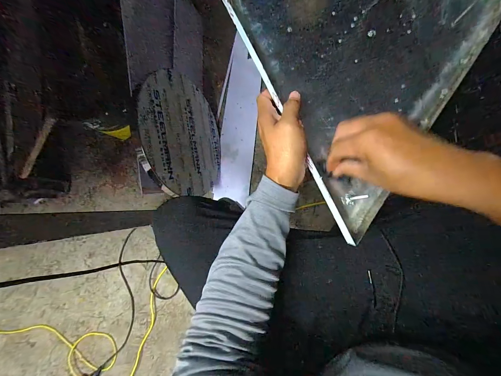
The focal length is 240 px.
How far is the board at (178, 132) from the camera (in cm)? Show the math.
Edge pixels: (160, 69), (196, 195)
Physical span ≈ 43.1 cm
Span in the image = √((196 − 160)² + (195 − 69)²) = 131 px
Distance from the camera = focal length × physical span / span in the image = 240 × 43.1 / 131 = 79.0 cm
